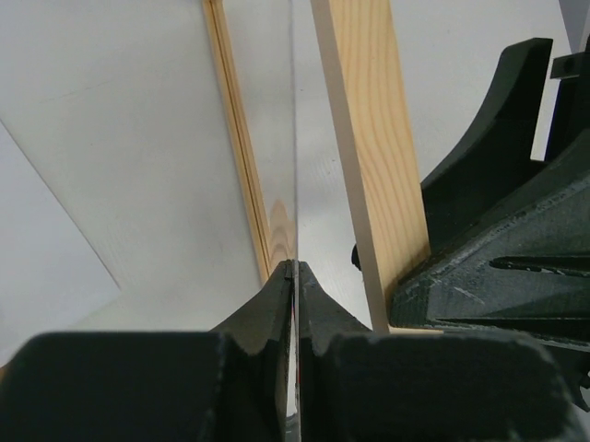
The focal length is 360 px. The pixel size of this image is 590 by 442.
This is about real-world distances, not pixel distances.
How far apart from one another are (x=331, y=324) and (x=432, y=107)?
0.47 metres

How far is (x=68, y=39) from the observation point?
380mm

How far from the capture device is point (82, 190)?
1.289 ft

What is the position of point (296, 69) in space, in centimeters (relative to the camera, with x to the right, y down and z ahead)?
(-0.1, -19.1, 43.8)

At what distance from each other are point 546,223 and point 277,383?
9.4 centimetres

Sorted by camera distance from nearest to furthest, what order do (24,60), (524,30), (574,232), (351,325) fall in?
(351,325), (574,232), (24,60), (524,30)

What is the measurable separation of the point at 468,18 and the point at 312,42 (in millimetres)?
229

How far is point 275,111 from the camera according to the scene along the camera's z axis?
43.6 centimetres

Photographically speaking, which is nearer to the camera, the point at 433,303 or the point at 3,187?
the point at 433,303

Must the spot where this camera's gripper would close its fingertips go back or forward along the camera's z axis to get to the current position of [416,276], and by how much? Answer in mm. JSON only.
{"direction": "back", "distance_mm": 35}

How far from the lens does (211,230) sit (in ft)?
1.41

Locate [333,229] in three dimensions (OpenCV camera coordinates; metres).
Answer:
(0.046, 0.004, 0.464)

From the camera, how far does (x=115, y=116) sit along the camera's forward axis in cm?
39.6

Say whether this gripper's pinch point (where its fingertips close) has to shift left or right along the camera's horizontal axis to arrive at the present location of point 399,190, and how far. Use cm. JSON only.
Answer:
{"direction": "right", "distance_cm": 3.5}

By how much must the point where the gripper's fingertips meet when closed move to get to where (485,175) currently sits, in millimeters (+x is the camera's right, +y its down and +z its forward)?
(85, -40, 10)

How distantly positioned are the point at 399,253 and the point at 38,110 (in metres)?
0.42

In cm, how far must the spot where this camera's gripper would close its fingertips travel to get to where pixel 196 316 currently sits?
32.0

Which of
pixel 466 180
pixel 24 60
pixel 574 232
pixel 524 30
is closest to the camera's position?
pixel 574 232

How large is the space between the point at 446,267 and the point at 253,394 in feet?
0.26

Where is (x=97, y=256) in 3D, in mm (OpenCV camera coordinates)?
(-223, 33, 400)

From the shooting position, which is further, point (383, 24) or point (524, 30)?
point (524, 30)

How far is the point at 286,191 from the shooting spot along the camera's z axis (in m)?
0.45

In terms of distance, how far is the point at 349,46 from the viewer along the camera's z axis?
0.359 feet

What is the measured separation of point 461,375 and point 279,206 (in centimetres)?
41.8

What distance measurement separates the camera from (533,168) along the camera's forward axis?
161mm

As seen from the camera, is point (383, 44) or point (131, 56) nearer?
point (383, 44)

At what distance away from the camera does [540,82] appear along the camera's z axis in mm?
152
